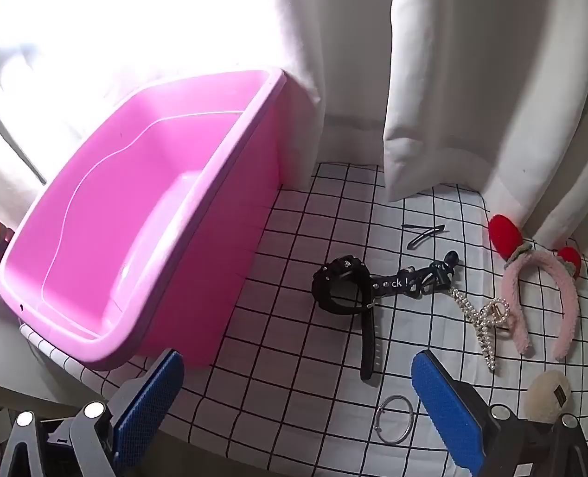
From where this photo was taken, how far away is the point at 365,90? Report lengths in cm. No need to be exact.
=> 35 cm
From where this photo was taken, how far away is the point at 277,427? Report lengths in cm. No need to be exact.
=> 25 cm
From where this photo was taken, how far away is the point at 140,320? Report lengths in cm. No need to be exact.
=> 14 cm
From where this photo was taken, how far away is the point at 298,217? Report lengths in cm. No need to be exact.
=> 40 cm
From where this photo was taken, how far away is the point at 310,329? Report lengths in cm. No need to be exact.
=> 31 cm
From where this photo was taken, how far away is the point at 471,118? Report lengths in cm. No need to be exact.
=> 32 cm
